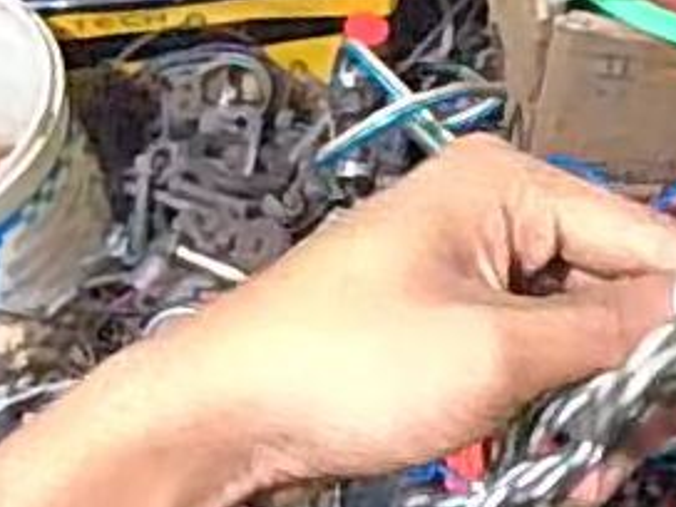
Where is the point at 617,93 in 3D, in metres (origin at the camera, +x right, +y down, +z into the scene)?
(0.171, -0.098, 0.863)

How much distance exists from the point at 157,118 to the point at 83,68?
0.068m

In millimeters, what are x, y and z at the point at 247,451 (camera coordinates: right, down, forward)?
(-20, 44, 315)

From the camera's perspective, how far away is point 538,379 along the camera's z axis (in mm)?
306

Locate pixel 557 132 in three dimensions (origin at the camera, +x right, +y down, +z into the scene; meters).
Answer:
(0.139, -0.076, 0.891)

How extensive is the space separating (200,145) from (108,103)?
68 mm

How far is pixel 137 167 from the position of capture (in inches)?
34.31

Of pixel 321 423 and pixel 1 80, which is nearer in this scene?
pixel 321 423

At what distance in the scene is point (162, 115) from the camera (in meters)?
0.920

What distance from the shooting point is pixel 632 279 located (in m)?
0.326

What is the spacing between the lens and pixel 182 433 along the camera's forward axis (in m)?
0.311

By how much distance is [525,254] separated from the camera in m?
0.328

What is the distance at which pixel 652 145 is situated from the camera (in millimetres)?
885

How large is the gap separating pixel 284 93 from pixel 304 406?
25.36 inches

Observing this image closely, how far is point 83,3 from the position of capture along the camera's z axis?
846 mm

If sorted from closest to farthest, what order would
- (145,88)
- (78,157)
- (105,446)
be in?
(105,446)
(78,157)
(145,88)

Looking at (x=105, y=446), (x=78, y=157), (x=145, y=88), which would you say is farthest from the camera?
(x=145, y=88)

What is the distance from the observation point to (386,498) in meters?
0.766

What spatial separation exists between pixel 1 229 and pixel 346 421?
1.652 feet

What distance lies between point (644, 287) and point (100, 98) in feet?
2.023

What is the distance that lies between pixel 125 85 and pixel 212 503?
610 mm

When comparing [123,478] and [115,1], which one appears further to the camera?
[115,1]

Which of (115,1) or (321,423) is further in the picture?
(115,1)
